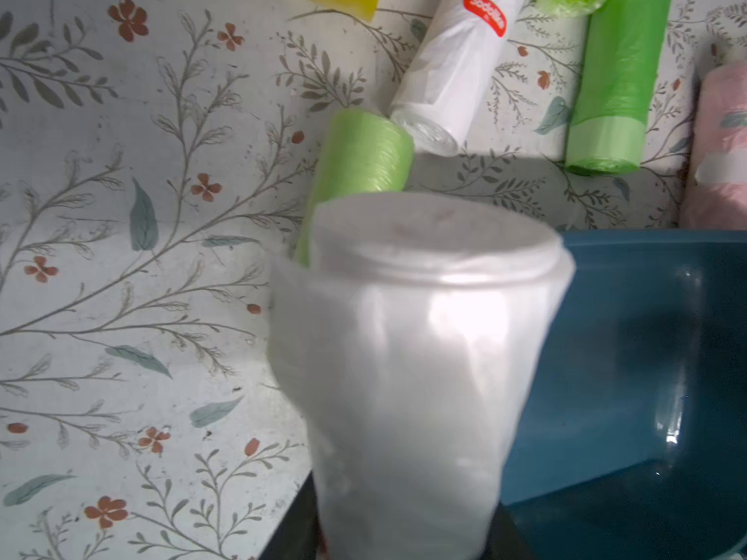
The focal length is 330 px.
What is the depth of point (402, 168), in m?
0.171
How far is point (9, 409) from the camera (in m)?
0.168
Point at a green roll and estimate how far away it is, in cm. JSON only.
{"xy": [606, 142], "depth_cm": 21.4}
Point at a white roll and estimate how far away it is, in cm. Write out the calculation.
Pixel: (446, 81)
Endpoints: (421, 45), (491, 75)
Size in pixels = √((491 − 421)² + (75 − 45)²) = 76 px
Real size ≈ 4.1 cm
Distance = focal length × real size / size in pixels = 330 × 4.1 / 76 = 17.8 cm
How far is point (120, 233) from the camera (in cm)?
17.2
